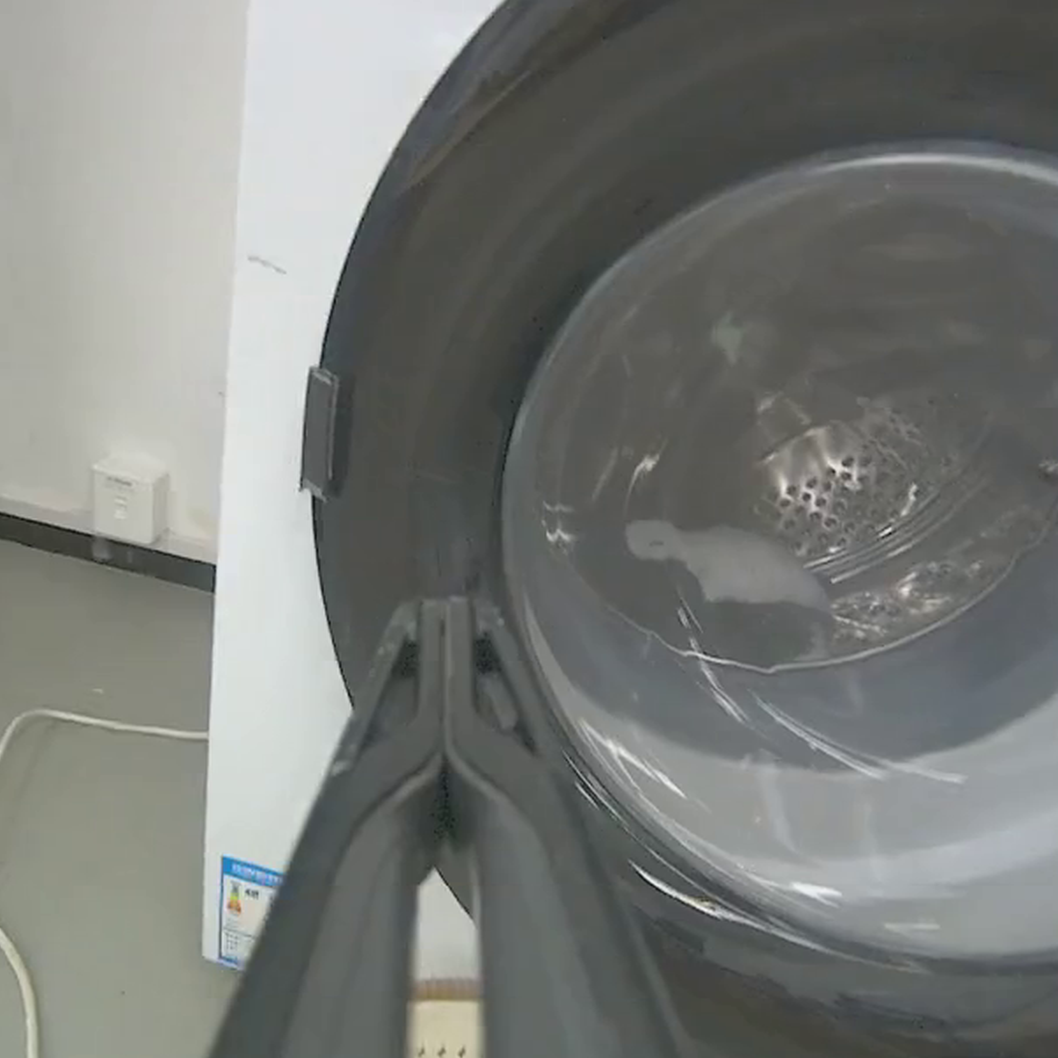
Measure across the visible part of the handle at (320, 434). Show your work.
Actual size: about 6.0 cm
Edge pixels: (316, 496), (325, 370)
Size in the image = sqrt((325 - 316)^2 + (496 - 370)^2) = 126 px
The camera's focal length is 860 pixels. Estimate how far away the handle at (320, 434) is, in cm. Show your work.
Depth = focal length * actual size / size in the image = 860 * 6.0 / 126 = 41.0 cm
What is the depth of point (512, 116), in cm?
34.1
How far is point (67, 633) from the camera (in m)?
1.045
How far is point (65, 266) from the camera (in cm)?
102.6
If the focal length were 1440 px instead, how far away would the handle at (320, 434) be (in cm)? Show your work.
Depth = focal length * actual size / size in the image = 1440 * 6.0 / 126 = 68.6 cm
